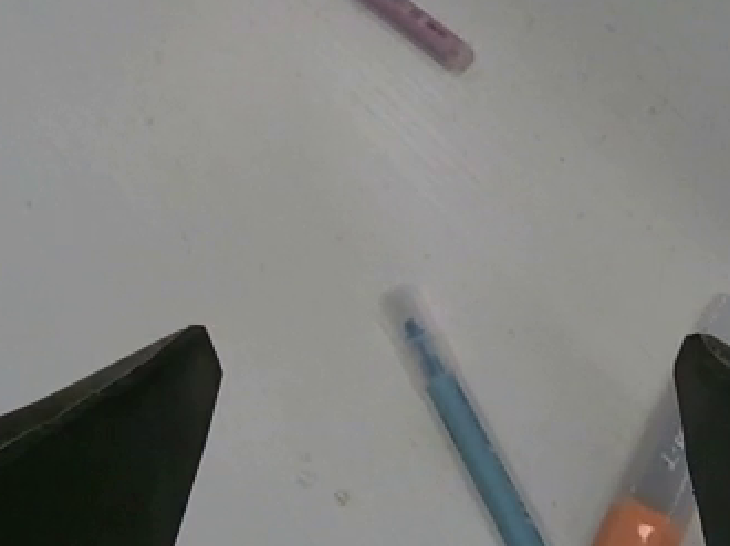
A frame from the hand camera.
> quick q: the point at column 598, row 244 under 19 cm from the cam? Reply YES or NO.
NO
> quick q: the point at column 32, row 390 under 76 cm from the cam? Reply YES or NO.
YES
> quick q: the point at column 293, row 357 under 80 cm from the cam? Reply YES or NO.
YES
> quick q: the point at column 330, row 164 under 80 cm from the cam? Reply YES or NO.
YES
> quick q: the point at column 664, row 204 under 40 cm from the cam? Reply YES or NO.
YES
> quick q: the point at column 492, row 394 under 50 cm from the cam? Reply YES or NO.
YES
> Estimate the camera's range to the point at column 348, row 334. I need it in centimeters.
32.7
